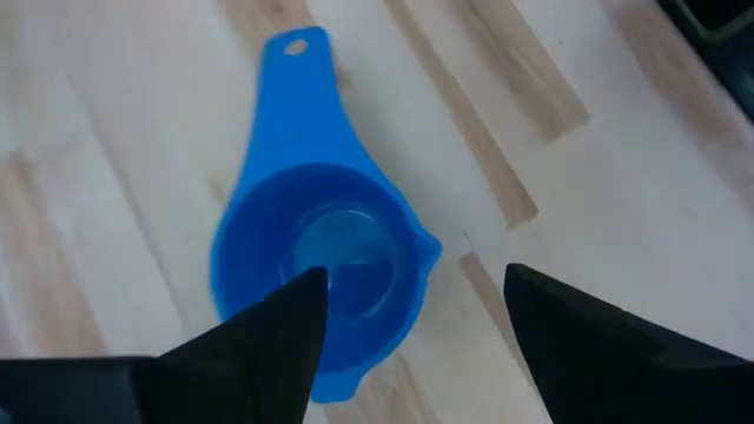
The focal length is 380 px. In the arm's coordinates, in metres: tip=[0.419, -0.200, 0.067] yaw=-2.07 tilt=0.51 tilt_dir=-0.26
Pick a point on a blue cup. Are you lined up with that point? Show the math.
Blue cup: at (318, 212)
Going straight down, the gripper lands at: (419, 280)
Offset right in the image ≈ -0.048 m
Offset up in the image ≈ 0.031 m
Image right, in the arm's axes = (cos(yaw), sin(yaw)) = (cos(-2.07), sin(-2.07)) = (-0.479, -0.878)
Image up, in the arm's axes = (-sin(yaw), cos(yaw)) = (0.878, -0.479)
Move = offset right × image right + offset up × image up = -0.048 × (-0.479, -0.878) + 0.031 × (0.878, -0.479) = (0.050, 0.027) m
Target = tip + move = (0.419, -0.200) + (0.050, 0.027) = (0.469, -0.173) m
Distance to move = √(0.050² + 0.027²) = 0.057 m
Lined up (within 0.02 m)? 0.057 ≥ 0.02, so no
